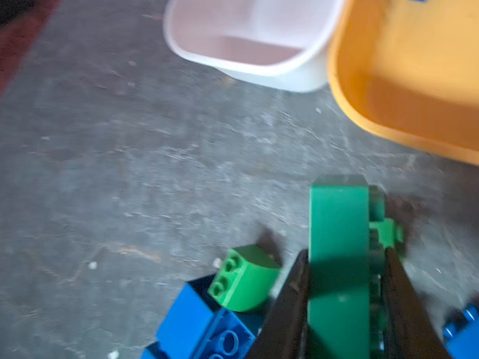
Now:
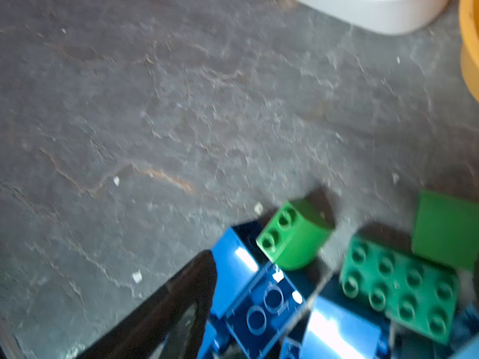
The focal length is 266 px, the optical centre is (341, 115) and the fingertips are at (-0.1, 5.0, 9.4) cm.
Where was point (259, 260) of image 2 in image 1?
[212, 308]
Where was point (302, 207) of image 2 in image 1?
[248, 252]
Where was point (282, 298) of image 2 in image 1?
[236, 341]
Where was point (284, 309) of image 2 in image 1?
[237, 350]
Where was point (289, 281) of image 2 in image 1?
[241, 323]
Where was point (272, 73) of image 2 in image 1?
[220, 140]
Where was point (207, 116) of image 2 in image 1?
[170, 188]
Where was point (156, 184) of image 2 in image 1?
[128, 260]
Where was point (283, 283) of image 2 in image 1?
[237, 326]
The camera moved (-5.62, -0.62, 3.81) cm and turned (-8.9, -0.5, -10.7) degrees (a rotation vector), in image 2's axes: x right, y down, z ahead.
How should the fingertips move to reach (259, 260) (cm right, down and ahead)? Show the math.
In image 1: (212, 308)
Lens distortion: small
With the camera's turn undone = (212, 308) rotated by (8.9, 0.5, 10.7) degrees = (199, 227)
Shift in x = 199 - 259 = -60 px
Pixels from centre = 199 - 341 = -142 px
Depth = (focal length × move right - pixels from centre × move ahead) / shift = (266 × (-5.62) - (-142) × 3.81) / (-60) = (-1494.92 - (-541.02)) / (-60) = -953.9 / (-60) = 15.9 cm
Right of the camera ≈ -4.9 cm
Down from the camera ≈ 8.2 cm
Offset = (right, down, depth) - fingertips = (-4.9, 8.2, 15.9) - (-0.1, 5.0, 9.4) = (-4.8, 3.2, 6.5) cm
Would the fingertips close on that exact spot? no
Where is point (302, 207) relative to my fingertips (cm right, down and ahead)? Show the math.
In image 1: (248, 252)
Lens distortion: small
With the camera's turn undone = (248, 252) rotated by (8.9, 0.5, 10.7) degrees = (237, 185)
Shift in x = 237 - 302 = -65 px
Pixels from centre = 237 - 341 = -104 px
Depth = (focal length × move right - pixels from centre × move ahead) / shift = (266 × (-5.62) - (-104) × 3.81) / (-65) = (-1494.92 - (-396.24)) / (-65) = -1098.68 / (-65) = 16.9 cm
Right of the camera ≈ -2.4 cm
Down from the camera ≈ 5.4 cm
Offset = (right, down, depth) - fingertips = (-2.4, 5.4, 16.9) - (-0.1, 5.0, 9.4) = (-2.3, 0.4, 7.5) cm
Would the fingertips close on that exact spot? no
